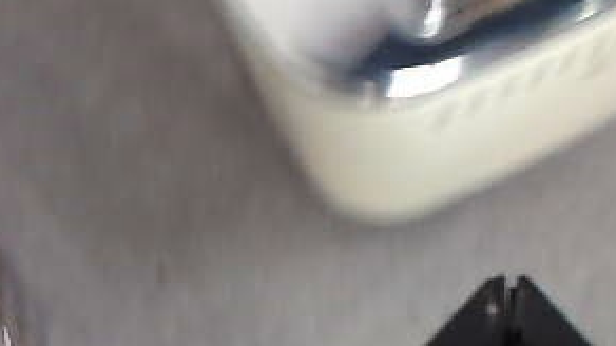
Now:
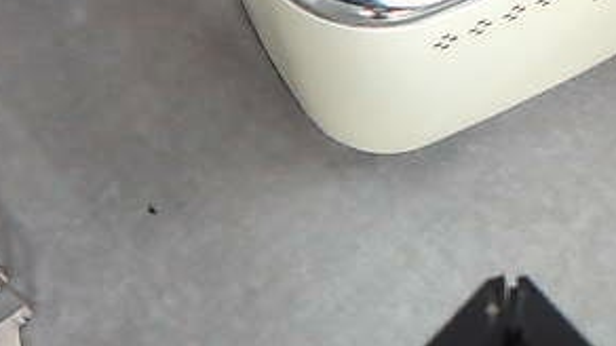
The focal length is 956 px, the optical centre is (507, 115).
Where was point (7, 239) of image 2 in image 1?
[21, 305]
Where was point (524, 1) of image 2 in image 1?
[519, 77]
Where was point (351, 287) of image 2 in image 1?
out of view
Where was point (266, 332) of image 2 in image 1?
out of view
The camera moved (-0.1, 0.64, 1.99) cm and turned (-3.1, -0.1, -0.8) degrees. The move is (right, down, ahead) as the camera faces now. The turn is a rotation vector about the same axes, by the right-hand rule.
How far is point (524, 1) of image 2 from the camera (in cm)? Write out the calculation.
In image 1: (519, 77)
Lens distortion: small
With the camera's turn undone = (519, 77) rotated by (3.1, 0.1, 0.8) degrees = (522, 25)
Disparity in y = 25 - 1 = 24 px
Pixels from centre = 25 - 115 = -90 px
Depth = (focal length · move down - pixels from centre · move ahead) / disparity = (956 · 0.64 - (-90) · 1.99) / 24 = (611.84 - (-179.1)) / 24 = 790.94 / 24 = 33.0 cm
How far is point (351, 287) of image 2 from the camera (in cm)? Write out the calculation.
In image 1: out of view, so can't triangulate
Depth by eye ≈ 44.7 cm
